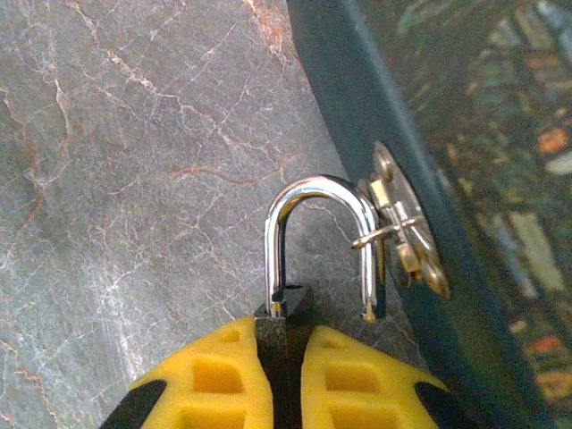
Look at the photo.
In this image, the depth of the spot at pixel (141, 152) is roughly 12.4 cm.
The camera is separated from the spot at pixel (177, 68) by 12.7 cm.
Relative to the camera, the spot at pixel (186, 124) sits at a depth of 12.3 cm.
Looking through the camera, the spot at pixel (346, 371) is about 7.1 cm away.
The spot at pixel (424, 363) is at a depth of 10.2 cm.
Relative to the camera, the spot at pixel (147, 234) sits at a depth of 11.9 cm.
